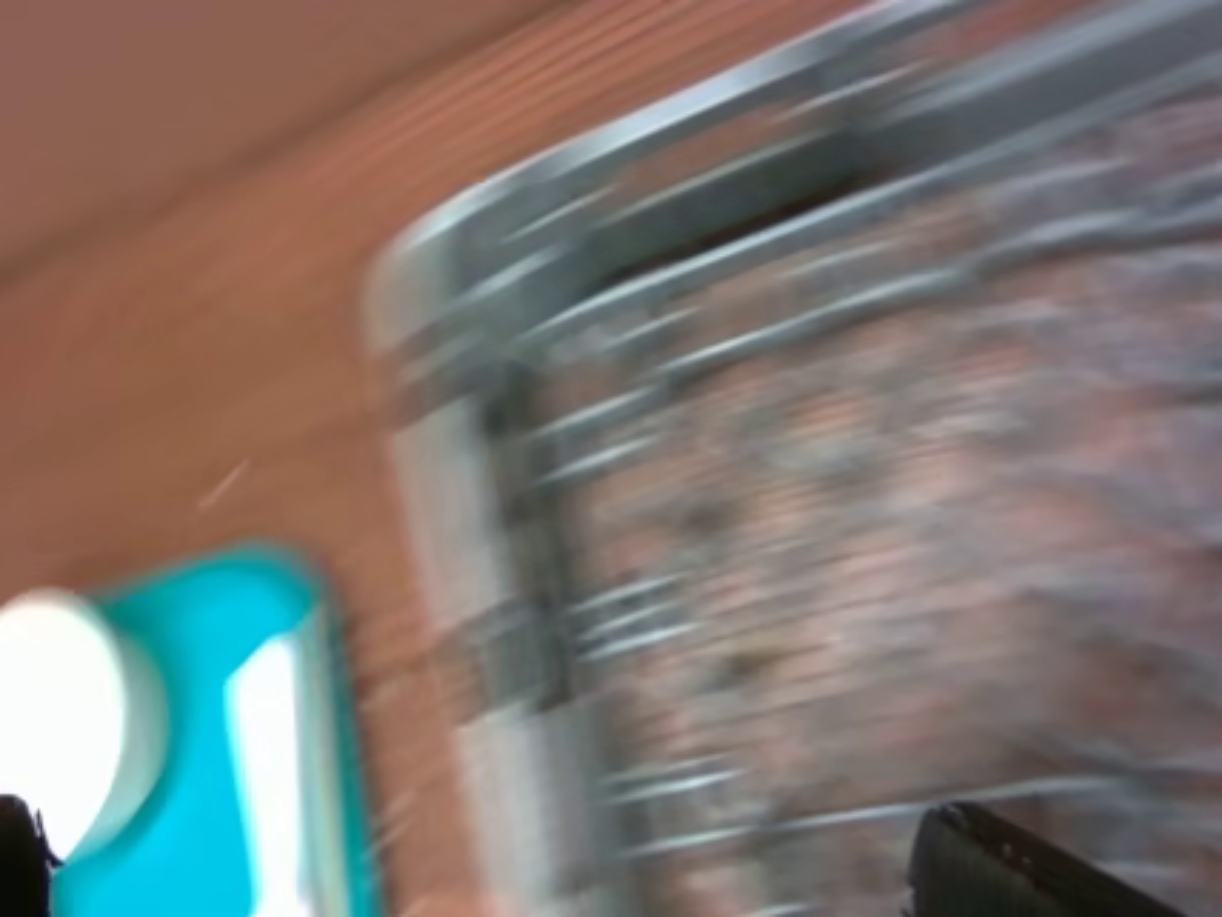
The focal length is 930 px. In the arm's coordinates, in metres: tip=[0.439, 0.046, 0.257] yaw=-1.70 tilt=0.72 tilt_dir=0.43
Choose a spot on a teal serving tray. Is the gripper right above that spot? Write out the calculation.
Teal serving tray: at (152, 898)
Going straight down, the gripper lands at: (789, 720)
Error right in the image ≈ -0.299 m
Error up in the image ≈ -0.092 m
Image right, in the arm's axes = (cos(yaw), sin(yaw)) = (cos(-1.70), sin(-1.70)) = (-0.129, -0.992)
Image up, in the arm's axes = (-sin(yaw), cos(yaw)) = (0.992, -0.129)
Move = error right · image right + error up · image up = -0.299 · (-0.129, -0.992) + (-0.092) · (0.992, -0.129) = (-0.053, 0.308) m
New position = tip + move = (0.439, 0.046) + (-0.053, 0.308) = (0.386, 0.354) m
Length of the move = √((-0.053)² + 0.308²) = 0.313 m
Lined up (within 0.02 m)? 0.313 ≥ 0.02, so no
